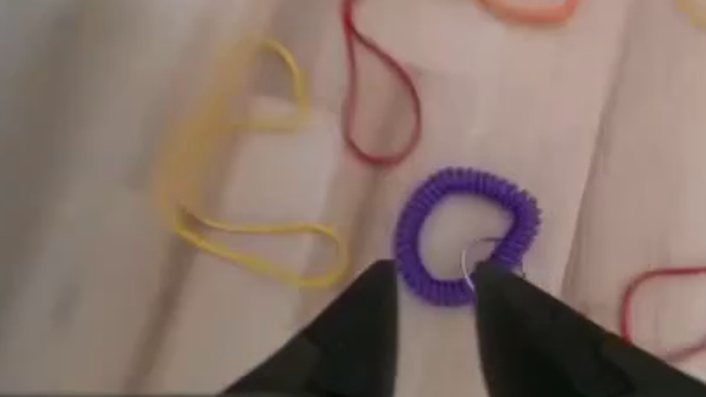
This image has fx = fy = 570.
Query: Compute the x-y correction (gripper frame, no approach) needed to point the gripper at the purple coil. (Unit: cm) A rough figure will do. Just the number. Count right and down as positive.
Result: (1, 5)
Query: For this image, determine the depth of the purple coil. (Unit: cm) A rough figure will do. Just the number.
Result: 21
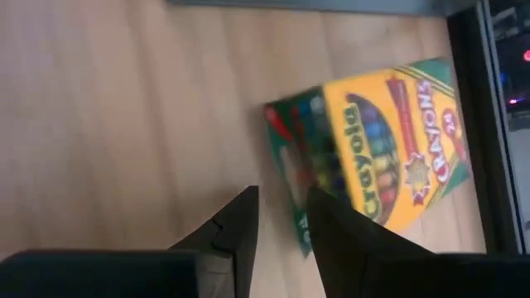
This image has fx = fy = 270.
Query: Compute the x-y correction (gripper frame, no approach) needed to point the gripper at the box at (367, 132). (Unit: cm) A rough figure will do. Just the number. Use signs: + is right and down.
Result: (3, -2)
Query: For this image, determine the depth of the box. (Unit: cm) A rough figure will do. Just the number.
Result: 11
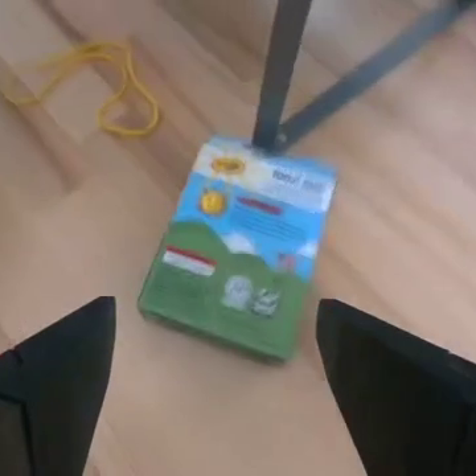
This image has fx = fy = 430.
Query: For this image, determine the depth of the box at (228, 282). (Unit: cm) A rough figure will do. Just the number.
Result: 20
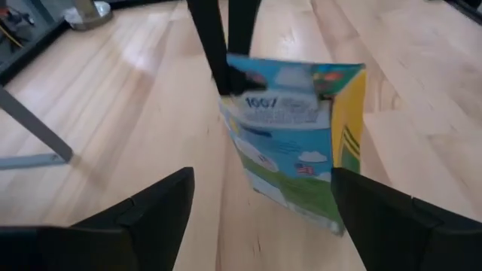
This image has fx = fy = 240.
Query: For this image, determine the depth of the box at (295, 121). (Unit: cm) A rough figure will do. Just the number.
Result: 10
